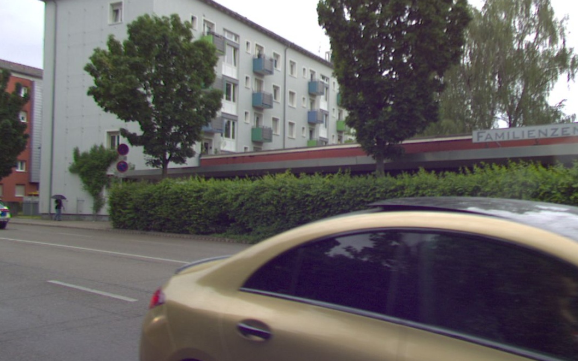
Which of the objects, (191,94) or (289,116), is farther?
(289,116)

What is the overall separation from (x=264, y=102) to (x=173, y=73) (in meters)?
19.0

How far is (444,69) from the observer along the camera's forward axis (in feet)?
57.0

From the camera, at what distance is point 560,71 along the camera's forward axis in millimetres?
38511

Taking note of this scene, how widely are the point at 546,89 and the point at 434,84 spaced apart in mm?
29420

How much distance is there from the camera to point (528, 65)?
1454 inches

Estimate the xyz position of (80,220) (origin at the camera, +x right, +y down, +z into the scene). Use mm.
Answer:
(-13706, 2565, 37650)

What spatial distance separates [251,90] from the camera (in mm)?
44438

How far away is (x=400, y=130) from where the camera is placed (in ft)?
56.5

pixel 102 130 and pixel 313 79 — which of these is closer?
pixel 102 130

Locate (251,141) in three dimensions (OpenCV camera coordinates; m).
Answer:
(-2.94, -3.09, 44.25)

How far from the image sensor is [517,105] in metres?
36.4

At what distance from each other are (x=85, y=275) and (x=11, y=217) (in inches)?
690

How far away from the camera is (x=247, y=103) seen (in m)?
44.0

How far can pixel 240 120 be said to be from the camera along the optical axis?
4316 centimetres

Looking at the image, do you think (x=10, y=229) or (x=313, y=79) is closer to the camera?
(x=10, y=229)

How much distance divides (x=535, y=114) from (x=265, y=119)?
21364mm

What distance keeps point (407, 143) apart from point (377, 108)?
2781 mm

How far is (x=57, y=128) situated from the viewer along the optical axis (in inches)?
1548

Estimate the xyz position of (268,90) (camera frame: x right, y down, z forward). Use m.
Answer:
(-1.61, -7.43, 46.63)

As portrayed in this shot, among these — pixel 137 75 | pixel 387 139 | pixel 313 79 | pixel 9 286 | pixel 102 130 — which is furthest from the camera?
pixel 313 79

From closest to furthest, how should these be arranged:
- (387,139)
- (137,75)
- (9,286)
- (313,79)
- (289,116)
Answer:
(9,286) < (387,139) < (137,75) < (289,116) < (313,79)

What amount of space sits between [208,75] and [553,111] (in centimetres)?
2646
